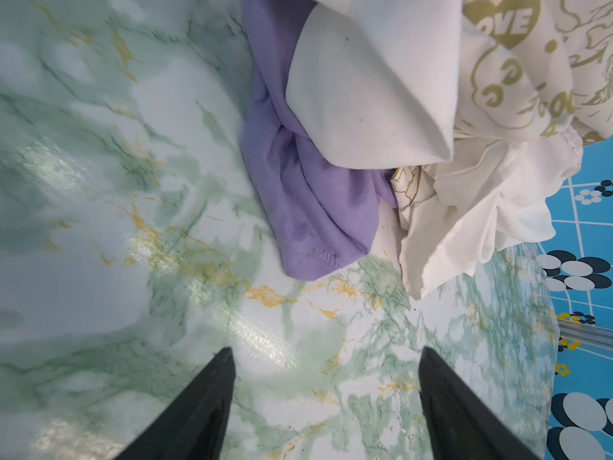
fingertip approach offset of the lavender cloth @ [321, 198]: 3.9in.
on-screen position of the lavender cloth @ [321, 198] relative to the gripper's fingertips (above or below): Above.
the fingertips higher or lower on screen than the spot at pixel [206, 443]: Higher.
